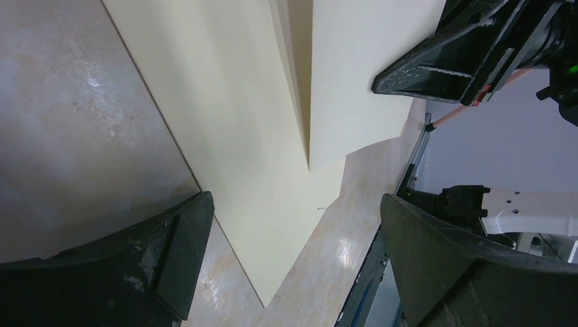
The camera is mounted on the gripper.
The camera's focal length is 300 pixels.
In camera coordinates, pixel [460, 133] has a depth of 31 in.
The camera depth at pixel [114, 211] is 5 in.
The distance from pixel [50, 200] to pixel [460, 133] is 34 in.
Pixel [50, 200] lies at roughly 4 in from the camera.
Of pixel [532, 261] and pixel [376, 78], the one sitting further away is pixel [376, 78].
Judging by eye, pixel [240, 186] is 7 in from the camera.
Relative to the camera, pixel [320, 223] sits at a depth of 11 in.
The real-world distance between pixel [114, 211] and pixel [376, 78] is approximately 7 in.
